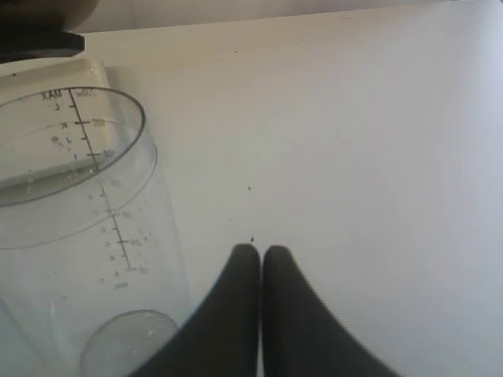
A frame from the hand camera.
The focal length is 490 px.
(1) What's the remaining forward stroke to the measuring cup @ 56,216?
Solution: 7.6 centimeters
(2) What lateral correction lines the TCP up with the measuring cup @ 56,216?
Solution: left by 7.9 centimeters
